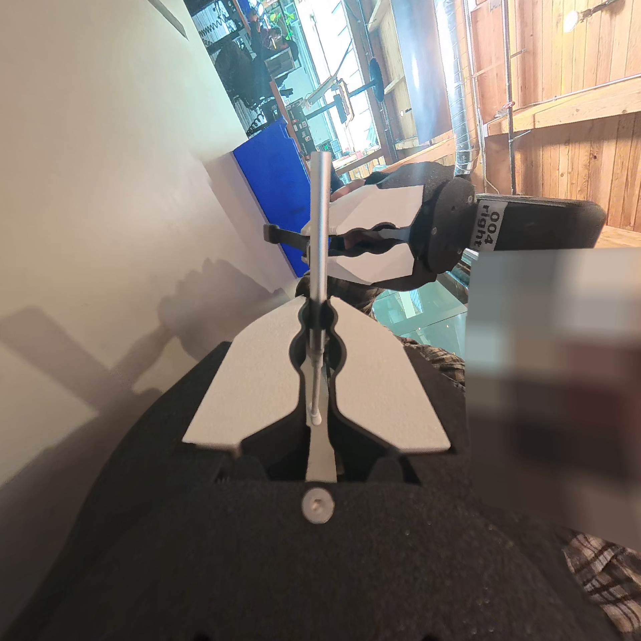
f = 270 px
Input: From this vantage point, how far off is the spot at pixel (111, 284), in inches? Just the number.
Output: 5.4
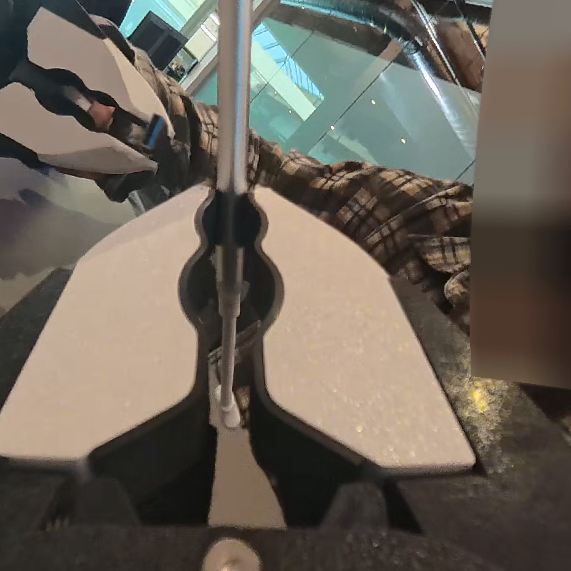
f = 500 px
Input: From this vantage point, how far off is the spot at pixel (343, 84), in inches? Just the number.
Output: 162.7
